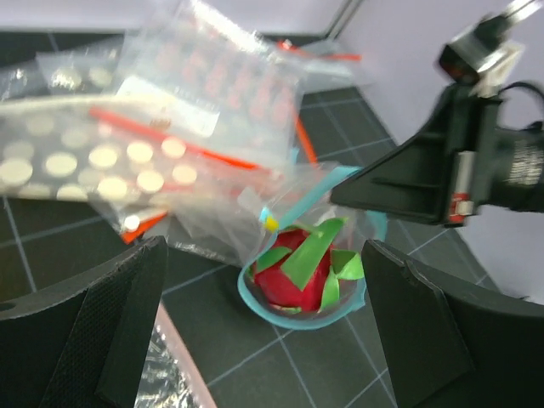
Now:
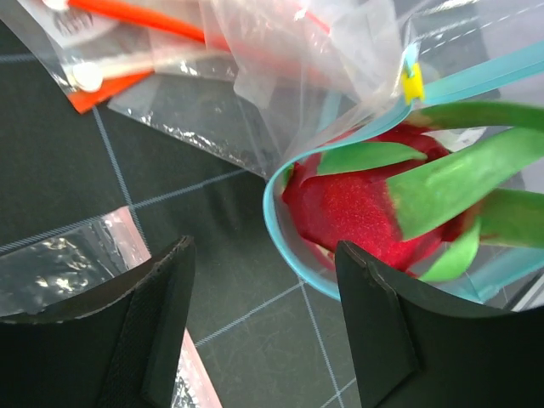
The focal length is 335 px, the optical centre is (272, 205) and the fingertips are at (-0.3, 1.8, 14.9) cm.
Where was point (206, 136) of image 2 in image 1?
[200, 246]
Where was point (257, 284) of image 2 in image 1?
[246, 340]
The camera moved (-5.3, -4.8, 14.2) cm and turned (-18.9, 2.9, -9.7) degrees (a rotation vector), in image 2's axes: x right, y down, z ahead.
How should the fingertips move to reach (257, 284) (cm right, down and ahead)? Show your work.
Same point in image 1: (246, 340)
Lens distortion: small
Without the rotation = (246, 340) rotated by (18.9, -2.9, 9.7) degrees = (219, 217)
Shift in y = 217 - 284 = -67 px
Pixels from centre = 217 - 205 = 12 px
Depth = (focal length * move down - pixels from centre * move ahead) / shift = (335 * (-4.8) - 12 * 14.2) / (-67) = (-1608 - 170.4) / (-67) = -1778.4 / (-67) = 26.5 cm
Right of the camera = (x - centre x) * depth / focal length = (257 - 272) * 26.5 / 335 = -1.2 cm
Down from the camera = (y - centre y) * depth / focal length = (284 - 205) * 26.5 / 335 = 6.2 cm
Offset = (right, down, depth) - fingertips = (-1.2, 6.2, 26.5) - (-0.3, 1.8, 14.9) = (-0.9, 4.4, 11.6) cm
Between the fingers? no
